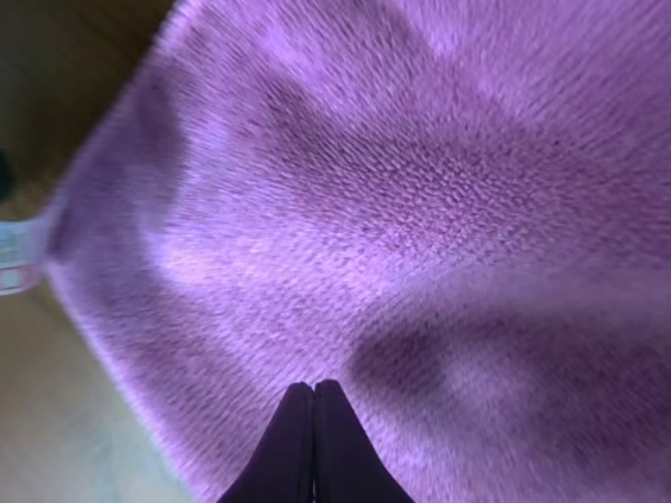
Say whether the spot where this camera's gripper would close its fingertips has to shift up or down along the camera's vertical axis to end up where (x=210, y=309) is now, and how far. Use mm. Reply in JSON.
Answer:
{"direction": "up", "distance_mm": 19}

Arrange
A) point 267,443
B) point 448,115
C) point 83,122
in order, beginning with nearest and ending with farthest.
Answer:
point 267,443
point 448,115
point 83,122

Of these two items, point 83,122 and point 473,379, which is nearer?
point 473,379

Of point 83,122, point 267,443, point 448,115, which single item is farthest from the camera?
point 83,122

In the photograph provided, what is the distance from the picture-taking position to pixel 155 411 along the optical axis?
12.9 cm

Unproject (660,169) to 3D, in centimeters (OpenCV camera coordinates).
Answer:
(5.5, -1.4, 8.0)

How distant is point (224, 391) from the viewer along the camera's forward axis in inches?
4.70

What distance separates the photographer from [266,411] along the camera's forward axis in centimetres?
11.7

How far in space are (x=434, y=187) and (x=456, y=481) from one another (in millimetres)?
67

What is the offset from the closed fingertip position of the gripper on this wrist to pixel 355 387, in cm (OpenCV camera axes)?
(1.1, -0.2, 1.3)

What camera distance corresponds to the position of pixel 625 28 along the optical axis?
3.01 inches

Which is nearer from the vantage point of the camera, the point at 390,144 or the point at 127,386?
the point at 390,144

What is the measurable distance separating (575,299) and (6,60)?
157 mm

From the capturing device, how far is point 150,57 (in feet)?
0.35

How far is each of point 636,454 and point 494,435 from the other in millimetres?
26

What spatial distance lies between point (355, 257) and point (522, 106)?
0.04 meters

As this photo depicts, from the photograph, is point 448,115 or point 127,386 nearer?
point 448,115

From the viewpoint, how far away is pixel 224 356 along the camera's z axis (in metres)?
0.12

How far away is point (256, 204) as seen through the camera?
0.10 meters

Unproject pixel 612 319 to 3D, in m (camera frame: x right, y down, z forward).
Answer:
(0.052, 0.013, 0.088)

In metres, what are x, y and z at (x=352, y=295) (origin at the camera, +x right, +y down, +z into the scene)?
(0.004, 0.010, 0.102)

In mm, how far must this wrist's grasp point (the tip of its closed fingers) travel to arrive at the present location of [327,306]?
24

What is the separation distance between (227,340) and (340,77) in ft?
0.23

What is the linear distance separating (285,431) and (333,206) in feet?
0.16

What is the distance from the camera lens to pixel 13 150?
0.13 metres

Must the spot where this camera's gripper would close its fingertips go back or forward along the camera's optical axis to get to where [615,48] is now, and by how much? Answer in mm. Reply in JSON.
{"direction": "back", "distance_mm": 17}

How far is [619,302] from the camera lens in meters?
0.09
